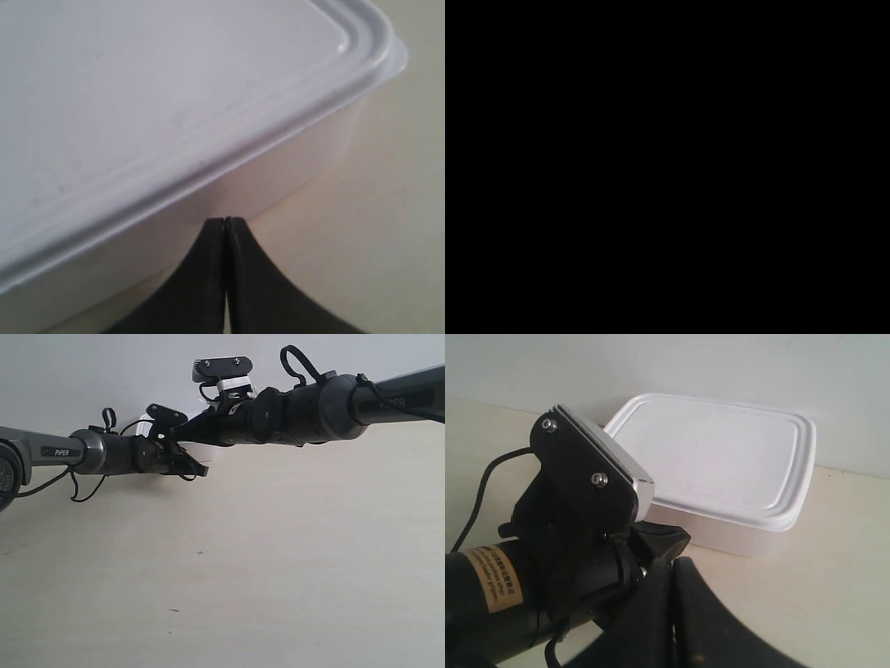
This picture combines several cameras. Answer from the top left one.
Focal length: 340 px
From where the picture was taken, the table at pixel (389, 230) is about 0.143 metres away.
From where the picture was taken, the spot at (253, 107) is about 0.109 metres away.
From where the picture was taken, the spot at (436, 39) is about 0.204 metres away.
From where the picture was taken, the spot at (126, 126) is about 0.109 metres away.
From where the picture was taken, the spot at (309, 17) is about 0.133 metres away.
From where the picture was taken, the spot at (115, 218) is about 0.093 metres away.
